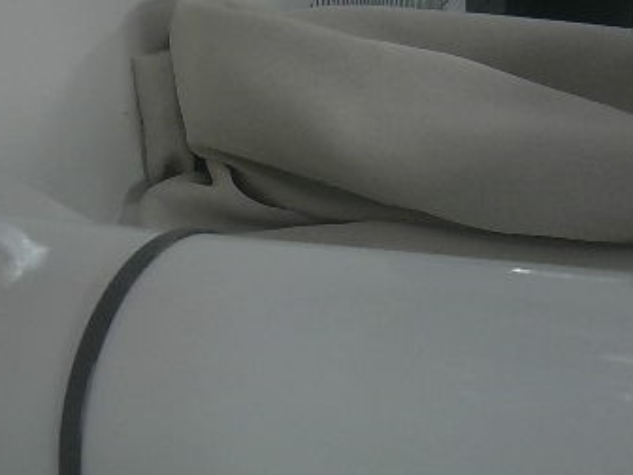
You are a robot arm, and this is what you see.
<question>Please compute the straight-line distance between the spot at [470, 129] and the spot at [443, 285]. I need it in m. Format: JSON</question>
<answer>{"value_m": 0.357}</answer>
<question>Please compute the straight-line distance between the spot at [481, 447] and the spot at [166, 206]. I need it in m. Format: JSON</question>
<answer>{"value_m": 0.459}</answer>
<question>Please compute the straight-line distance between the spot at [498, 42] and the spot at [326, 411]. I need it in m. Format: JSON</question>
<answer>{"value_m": 0.484}</answer>
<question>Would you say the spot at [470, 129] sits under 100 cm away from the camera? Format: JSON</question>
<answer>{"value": true}</answer>
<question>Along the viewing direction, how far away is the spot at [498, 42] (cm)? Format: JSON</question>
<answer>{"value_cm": 64.8}</answer>
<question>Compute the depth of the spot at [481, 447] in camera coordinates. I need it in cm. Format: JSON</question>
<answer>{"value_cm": 20.9}</answer>
